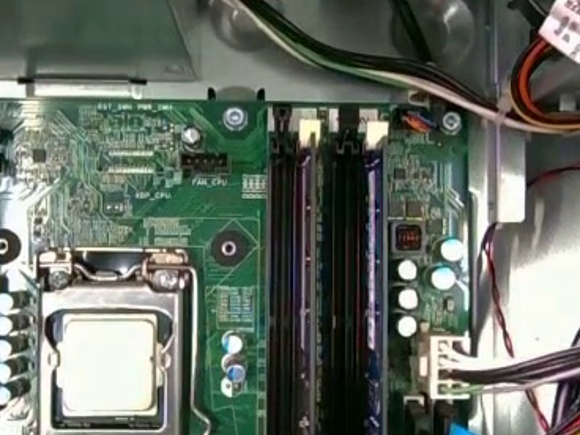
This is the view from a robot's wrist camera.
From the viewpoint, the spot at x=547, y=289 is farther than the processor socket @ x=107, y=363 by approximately 0.030 meters.
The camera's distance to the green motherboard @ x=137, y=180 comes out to 0.207 meters.
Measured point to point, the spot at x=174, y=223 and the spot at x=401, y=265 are 0.075 meters apart.
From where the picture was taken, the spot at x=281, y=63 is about 0.222 meters away.
